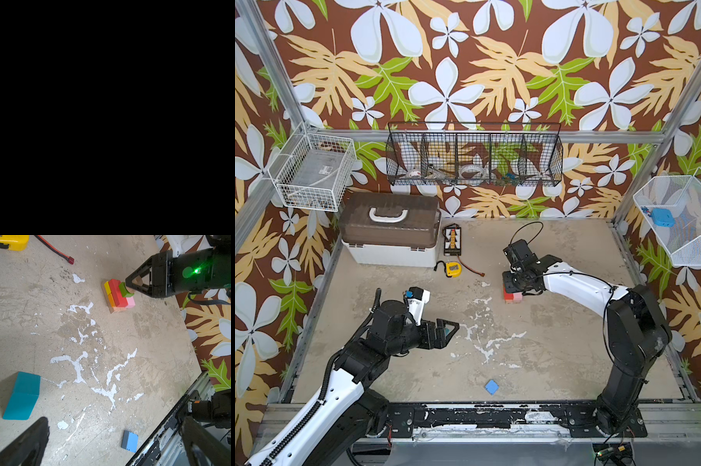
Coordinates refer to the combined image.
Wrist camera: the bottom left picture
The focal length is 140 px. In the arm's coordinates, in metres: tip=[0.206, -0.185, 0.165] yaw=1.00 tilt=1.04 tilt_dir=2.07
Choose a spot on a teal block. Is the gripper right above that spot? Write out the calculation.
Teal block: pixel (21, 395)
Spot straight below the gripper: (48, 417)
Offset right in the picture ≈ -0.044 m
Offset up in the picture ≈ 0.025 m
Picture right, in the arm's axes = (cos(yaw), sin(yaw)) = (cos(1.00), sin(1.00)) = (0.540, 0.841)
Picture up, in the arm's axes = (-sin(yaw), cos(yaw)) = (-0.841, 0.540)
Move = offset right × picture right + offset up × picture up = -0.044 × (0.540, 0.841) + 0.025 × (-0.841, 0.540) = (-0.045, -0.024) m
Goal = tip + move = (0.206, -0.185) + (-0.045, -0.024) = (0.161, -0.209) m
Length of the move = √((-0.045)² + (-0.024)²) = 0.051 m
Lined up (within 0.02 m)? 0.051 ≥ 0.02, so no
